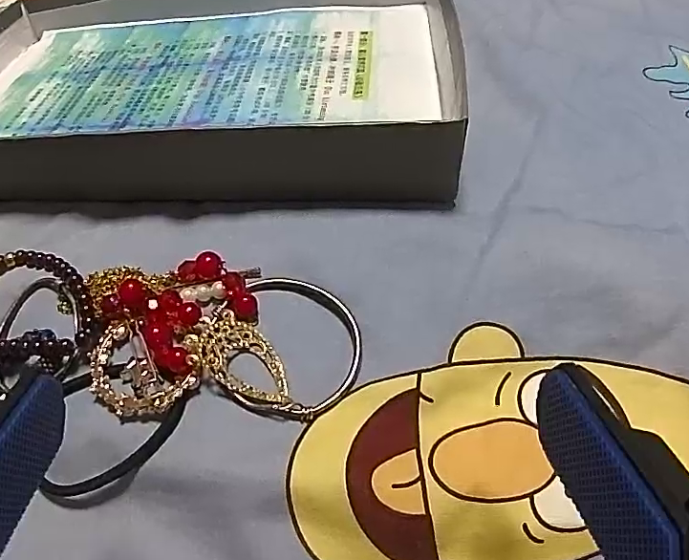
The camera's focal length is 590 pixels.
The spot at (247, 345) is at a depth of 18.5 centimeters.
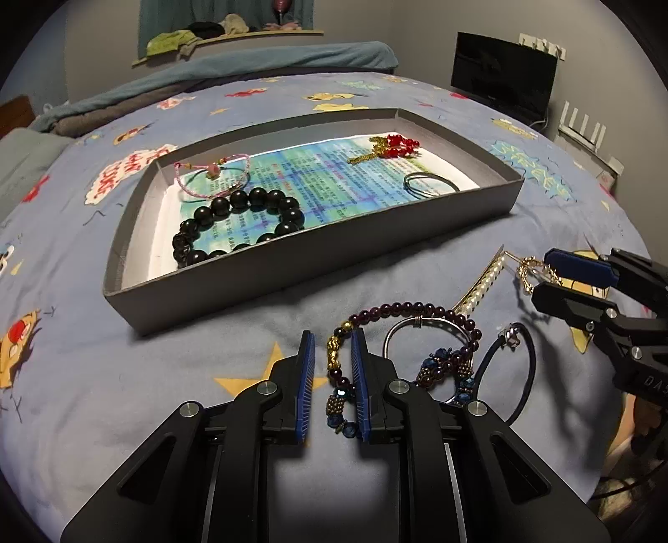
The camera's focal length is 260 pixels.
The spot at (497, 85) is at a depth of 95.6 centimeters.
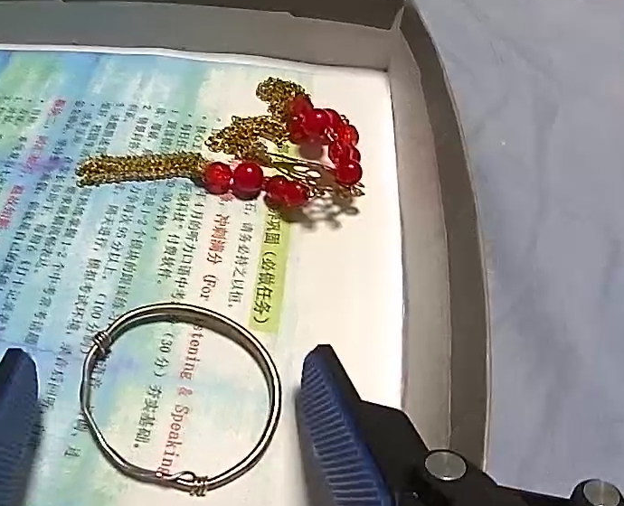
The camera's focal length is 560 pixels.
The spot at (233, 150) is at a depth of 17.4 centimeters.
